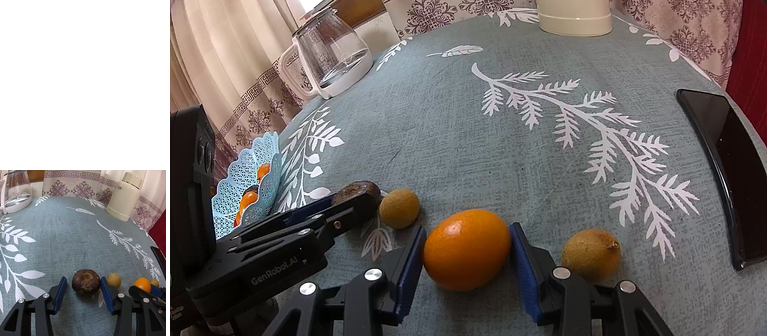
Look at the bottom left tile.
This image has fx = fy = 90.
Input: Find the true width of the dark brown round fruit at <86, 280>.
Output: That'd be about 3.8 centimetres.
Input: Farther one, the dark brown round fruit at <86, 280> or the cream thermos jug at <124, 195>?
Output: Farther: the cream thermos jug
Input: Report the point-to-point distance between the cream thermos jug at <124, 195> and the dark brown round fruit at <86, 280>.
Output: Roughly 36.8 centimetres in a straight line.
